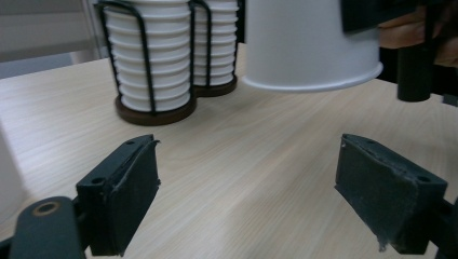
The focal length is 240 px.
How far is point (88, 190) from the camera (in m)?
0.062
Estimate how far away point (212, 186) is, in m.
0.206
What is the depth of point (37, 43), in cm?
124.9
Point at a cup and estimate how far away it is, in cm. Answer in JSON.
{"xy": [307, 57], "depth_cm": 12.2}
